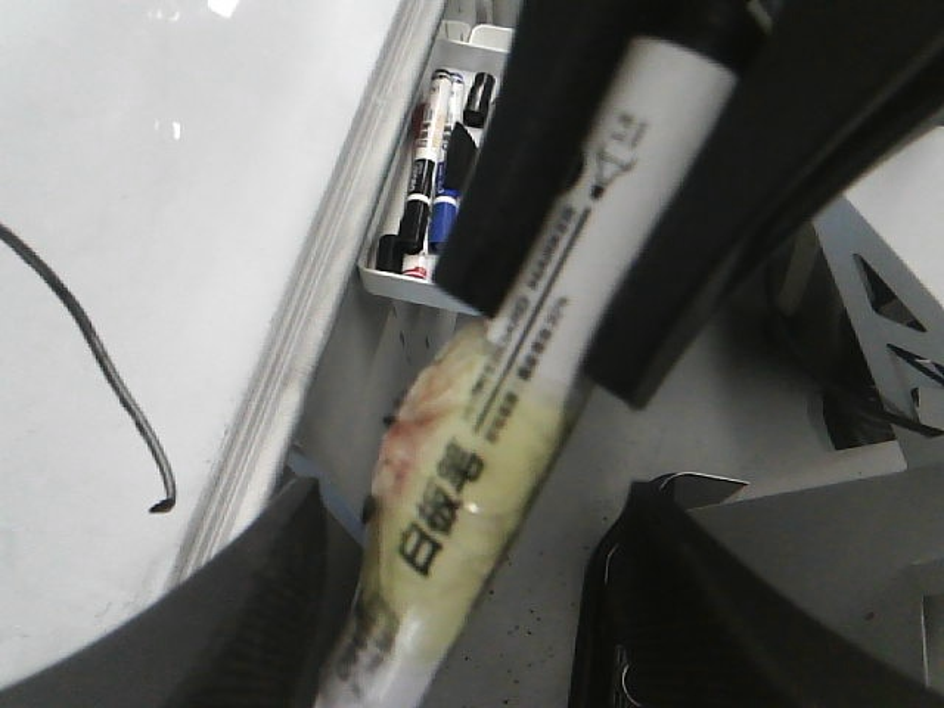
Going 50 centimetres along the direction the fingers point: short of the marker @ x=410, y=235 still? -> no
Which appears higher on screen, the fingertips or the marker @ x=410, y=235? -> the marker @ x=410, y=235
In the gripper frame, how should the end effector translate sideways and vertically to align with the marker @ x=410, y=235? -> 3.2 centimetres left, then 3.1 centimetres down
